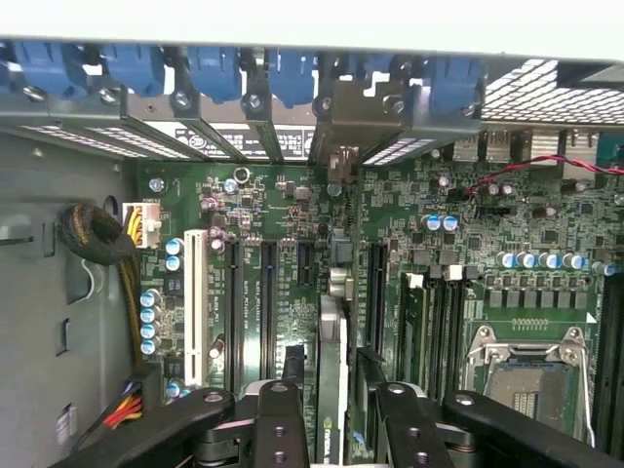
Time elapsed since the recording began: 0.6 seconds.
Work out how far the green motherboard at (458,195) is from the processor socket at (522,381).
Approx. 4.8 inches
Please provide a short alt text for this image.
A robotic gripper is positioned over the inside of an open computer case.
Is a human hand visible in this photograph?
No, no human hand is visible in the photograph.
Looking at this photo, would you say the surface at (18,448) is nearer to the camera than the green motherboard at (458,195)? Reply YES or NO.
YES
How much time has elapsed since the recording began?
The elapsed time since the recording began is 0.6 seconds.
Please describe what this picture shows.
The picture shows the interior of an open computer case, with a green circuit board, expansion slots, cables and blue plastic parts along the top, while black gripper parts extend into view from the bottom.
